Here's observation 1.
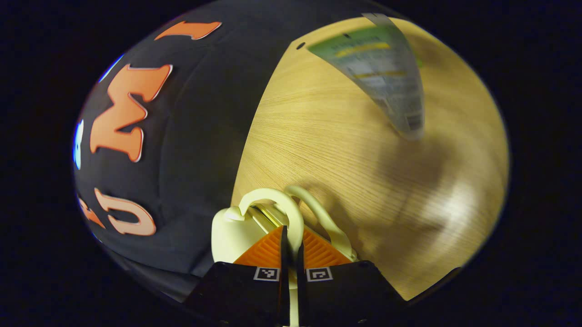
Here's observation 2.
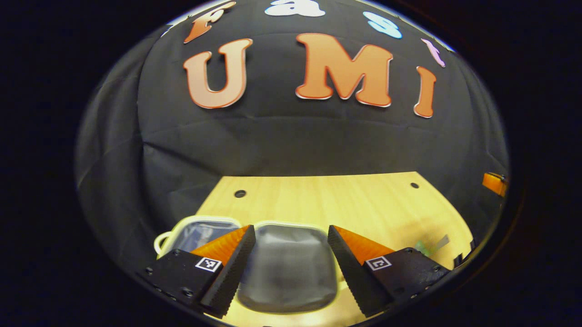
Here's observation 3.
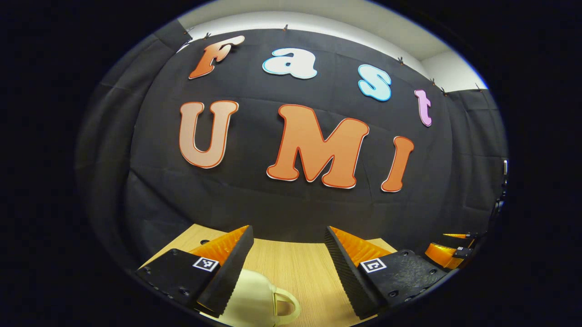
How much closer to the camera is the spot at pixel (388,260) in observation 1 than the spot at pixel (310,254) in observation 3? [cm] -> 42.3 cm.
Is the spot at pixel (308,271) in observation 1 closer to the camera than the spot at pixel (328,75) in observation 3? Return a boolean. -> True
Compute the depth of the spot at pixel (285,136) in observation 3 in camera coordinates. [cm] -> 50.5 cm.
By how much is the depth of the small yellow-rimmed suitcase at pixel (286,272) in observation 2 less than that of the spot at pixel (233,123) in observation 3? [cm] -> 23.0 cm.
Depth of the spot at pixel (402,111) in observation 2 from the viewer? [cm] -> 46.2 cm.
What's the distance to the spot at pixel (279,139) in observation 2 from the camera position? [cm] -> 57.7 cm.
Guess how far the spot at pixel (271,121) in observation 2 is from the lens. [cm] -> 53.3 cm.
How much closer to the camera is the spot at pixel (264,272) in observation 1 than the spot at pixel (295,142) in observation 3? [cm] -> 44.9 cm.
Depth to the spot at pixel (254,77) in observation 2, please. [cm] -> 41.6 cm.
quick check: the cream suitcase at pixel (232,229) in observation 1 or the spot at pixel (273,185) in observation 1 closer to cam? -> The cream suitcase at pixel (232,229) in observation 1.
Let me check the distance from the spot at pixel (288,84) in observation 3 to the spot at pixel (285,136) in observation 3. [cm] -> 23.7 cm.
